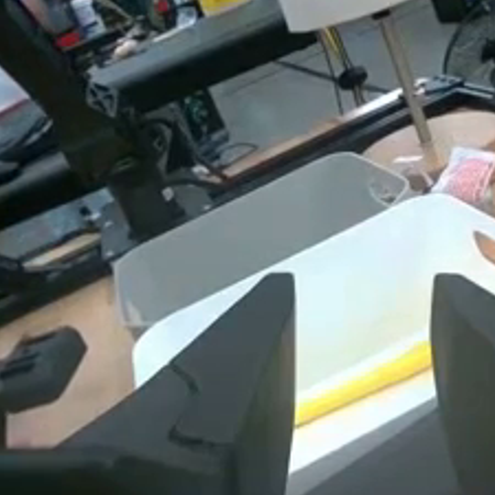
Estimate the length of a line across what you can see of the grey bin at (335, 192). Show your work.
Actual span ≈ 20.5 cm
Opposite edges: (118, 300), (382, 168)
Span in pixels = √((382 − 118)² + (300 − 168)²) = 295 px
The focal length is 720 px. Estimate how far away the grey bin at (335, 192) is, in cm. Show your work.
Depth = focal length × actual span / span in pixels = 720 × 20.5 / 295 = 50.0 cm
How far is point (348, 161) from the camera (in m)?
0.524
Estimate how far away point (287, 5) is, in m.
0.589
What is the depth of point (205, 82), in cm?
104.5
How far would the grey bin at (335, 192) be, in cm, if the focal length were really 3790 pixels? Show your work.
Depth = focal length × actual span / span in pixels = 3790 × 20.5 / 295 = 263.4 cm
